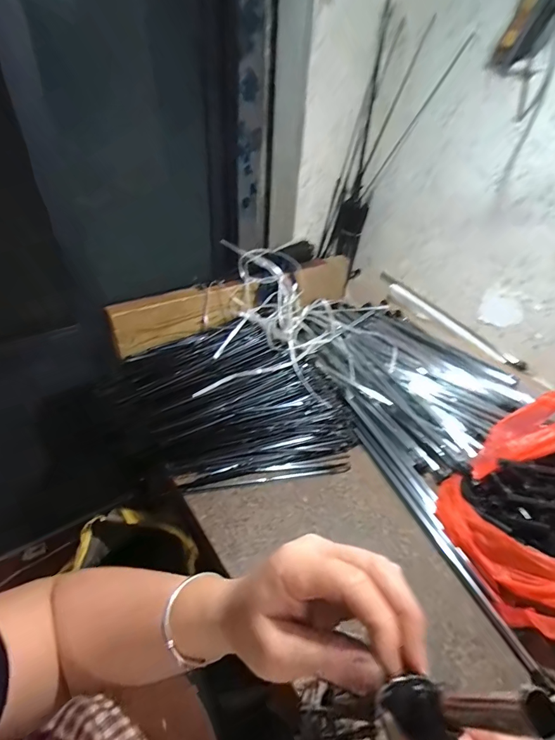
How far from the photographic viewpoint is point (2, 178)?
567 millimetres

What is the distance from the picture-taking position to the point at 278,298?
754 mm

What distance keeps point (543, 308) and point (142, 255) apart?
1154 millimetres

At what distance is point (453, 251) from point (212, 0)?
0.65 m

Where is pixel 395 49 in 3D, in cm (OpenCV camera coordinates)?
(22.1, -60.2, 69.0)

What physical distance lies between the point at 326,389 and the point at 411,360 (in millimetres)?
221

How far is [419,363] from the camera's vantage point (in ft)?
2.47

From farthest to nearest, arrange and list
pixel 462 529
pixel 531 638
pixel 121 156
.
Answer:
1. pixel 121 156
2. pixel 462 529
3. pixel 531 638

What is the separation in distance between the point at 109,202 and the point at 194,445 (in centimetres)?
79.5

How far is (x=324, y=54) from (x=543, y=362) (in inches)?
27.01

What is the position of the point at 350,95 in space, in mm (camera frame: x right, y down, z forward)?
(143, -540, 725)

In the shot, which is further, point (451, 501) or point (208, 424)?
point (208, 424)

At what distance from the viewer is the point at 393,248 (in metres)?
0.87

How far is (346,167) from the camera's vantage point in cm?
81.8

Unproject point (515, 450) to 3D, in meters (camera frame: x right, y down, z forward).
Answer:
(0.332, 0.112, 0.514)

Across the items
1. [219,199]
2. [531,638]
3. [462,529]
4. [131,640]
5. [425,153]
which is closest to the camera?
[131,640]

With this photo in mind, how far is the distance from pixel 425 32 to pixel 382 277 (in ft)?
1.48

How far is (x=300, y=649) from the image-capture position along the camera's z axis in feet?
0.59

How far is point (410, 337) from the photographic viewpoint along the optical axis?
812mm

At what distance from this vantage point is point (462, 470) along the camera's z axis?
1.733ft

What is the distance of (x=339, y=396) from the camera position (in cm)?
65.4

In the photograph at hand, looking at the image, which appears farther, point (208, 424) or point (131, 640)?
point (208, 424)
